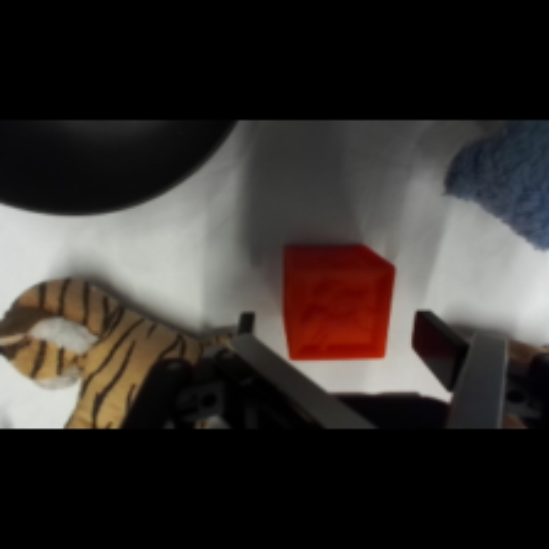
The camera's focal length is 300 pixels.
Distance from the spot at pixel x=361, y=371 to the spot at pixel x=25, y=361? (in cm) 22.0 centimeters
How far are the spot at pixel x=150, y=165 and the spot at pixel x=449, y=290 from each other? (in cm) 21.4 centimeters
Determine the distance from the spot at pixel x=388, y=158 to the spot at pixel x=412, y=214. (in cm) 4.1 centimeters
